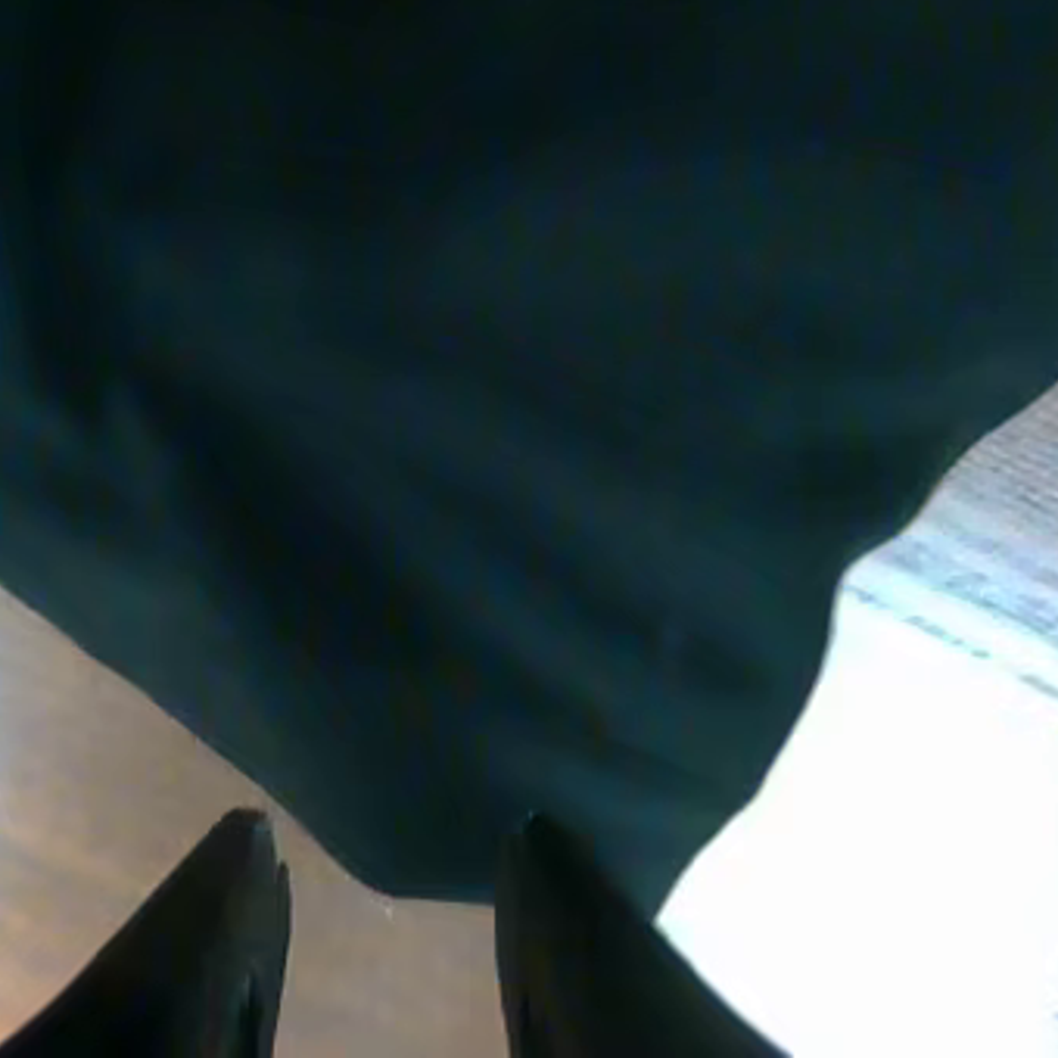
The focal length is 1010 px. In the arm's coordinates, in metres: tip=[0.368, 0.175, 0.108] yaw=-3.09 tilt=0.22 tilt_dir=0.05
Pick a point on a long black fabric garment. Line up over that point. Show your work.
Long black fabric garment: at (434, 297)
Going straight down, the gripper lands at: (517, 445)
Offset right in the image ≈ -0.017 m
Offset up in the image ≈ 0.026 m
Image right, in the arm's axes = (cos(yaw), sin(yaw)) = (cos(-3.09), sin(-3.09)) = (-0.999, -0.052)
Image up, in the arm's axes = (-sin(yaw), cos(yaw)) = (0.052, -0.999)
Move = offset right × image right + offset up × image up = -0.017 × (-0.999, -0.052) + 0.026 × (0.052, -0.999) = (0.018, -0.025) m
Goal = tip + move = (0.368, 0.175) + (0.018, -0.025) = (0.386, 0.150) m
Length of the move = √(0.018² + (-0.025)²) = 0.031 m
Lined up before the move (within 0.02 m)? 0.031 ≥ 0.02, so no
